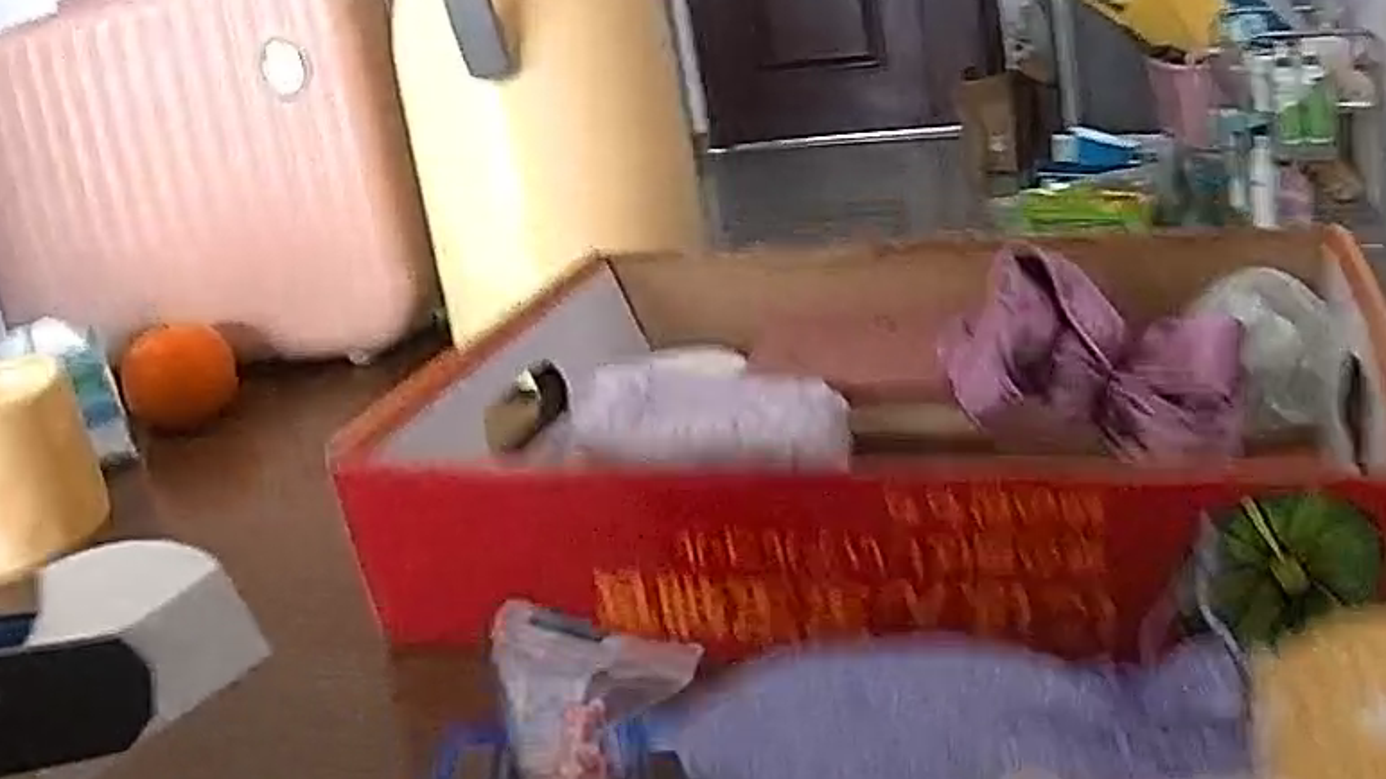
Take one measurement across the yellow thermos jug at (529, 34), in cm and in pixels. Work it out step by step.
Physical size ≈ 13.2 cm
Endpoints: (397, 62), (662, 6)
Size in the image = √((662 - 397)² + (62 - 6)²) = 271 px
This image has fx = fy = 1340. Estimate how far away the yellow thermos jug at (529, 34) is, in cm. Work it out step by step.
Distance = focal length × physical size / size in the image = 1340 × 13.2 / 271 = 65.3 cm
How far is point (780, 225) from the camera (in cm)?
397.2
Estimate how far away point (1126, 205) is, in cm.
266.3
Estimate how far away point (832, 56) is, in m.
4.732
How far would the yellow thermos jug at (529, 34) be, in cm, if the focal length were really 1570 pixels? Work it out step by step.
Distance = focal length × physical size / size in the image = 1570 × 13.2 / 271 = 76.5 cm
